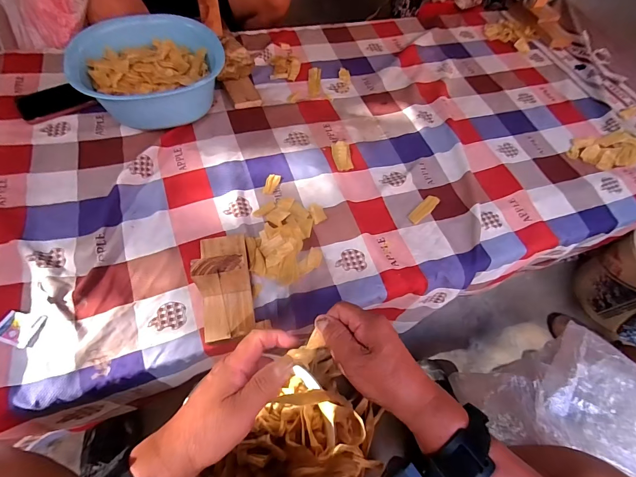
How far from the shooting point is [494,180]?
2.170 ft

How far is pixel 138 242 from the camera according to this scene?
0.530 metres

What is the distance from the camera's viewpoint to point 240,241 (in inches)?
20.46

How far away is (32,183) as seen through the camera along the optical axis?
569 millimetres

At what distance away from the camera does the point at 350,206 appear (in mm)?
600

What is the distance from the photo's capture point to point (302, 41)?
0.841 meters

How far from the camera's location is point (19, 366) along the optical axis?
42.5 centimetres

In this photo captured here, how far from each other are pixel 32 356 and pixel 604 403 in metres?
0.817

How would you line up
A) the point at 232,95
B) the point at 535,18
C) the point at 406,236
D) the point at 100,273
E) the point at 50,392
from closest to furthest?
the point at 50,392, the point at 100,273, the point at 406,236, the point at 232,95, the point at 535,18

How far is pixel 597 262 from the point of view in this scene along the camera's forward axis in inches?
34.60

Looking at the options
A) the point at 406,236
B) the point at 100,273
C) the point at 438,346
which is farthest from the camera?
the point at 438,346

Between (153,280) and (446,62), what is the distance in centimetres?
84.8

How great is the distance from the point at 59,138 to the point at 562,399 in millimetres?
971

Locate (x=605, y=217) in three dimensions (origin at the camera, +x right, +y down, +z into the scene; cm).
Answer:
(55.5, -4.1, 64.1)

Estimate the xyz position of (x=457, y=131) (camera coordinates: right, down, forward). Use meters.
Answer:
(0.300, -0.230, 0.712)

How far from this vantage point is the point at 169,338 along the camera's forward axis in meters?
0.460

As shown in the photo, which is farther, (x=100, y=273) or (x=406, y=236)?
(x=406, y=236)

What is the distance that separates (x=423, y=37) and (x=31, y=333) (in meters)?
1.040

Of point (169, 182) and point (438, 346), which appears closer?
point (169, 182)

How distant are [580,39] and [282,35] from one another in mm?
792

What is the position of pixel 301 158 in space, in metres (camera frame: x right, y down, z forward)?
(-0.031, -0.158, 0.651)

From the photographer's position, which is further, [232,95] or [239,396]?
[232,95]

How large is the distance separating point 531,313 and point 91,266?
3.368ft
